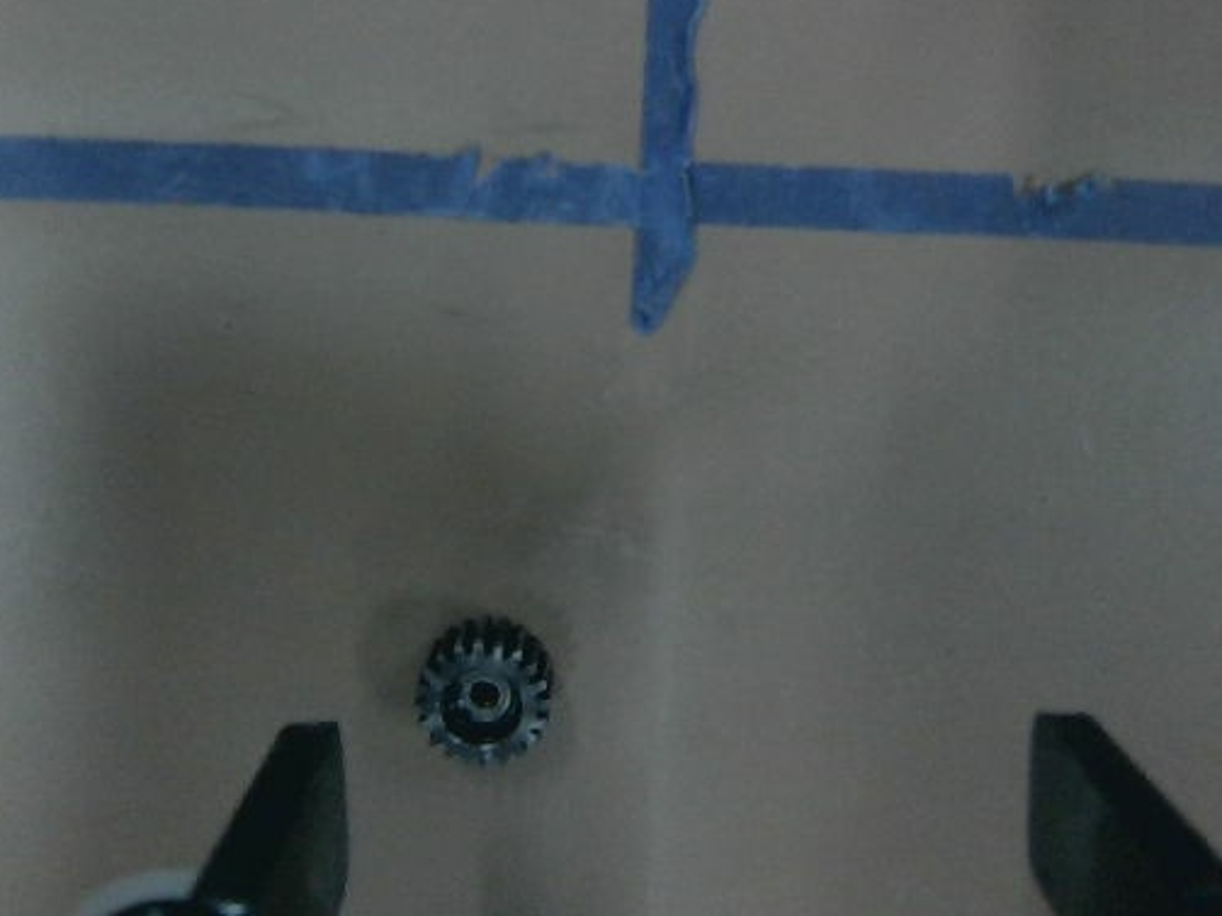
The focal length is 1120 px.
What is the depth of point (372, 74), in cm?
17.3
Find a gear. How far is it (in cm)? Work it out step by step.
Location: (484, 683)
Opposite edges: (464, 759), (509, 623)
Size in the image = sqrt((509 - 464)**2 + (759 - 623)**2) = 143 px
Real size ~ 2.3 cm
Distance from the camera = focal length * real size / size in the image = 1120 * 2.3 / 143 = 18.0 cm
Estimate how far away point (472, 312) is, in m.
0.18
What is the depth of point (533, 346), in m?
0.18
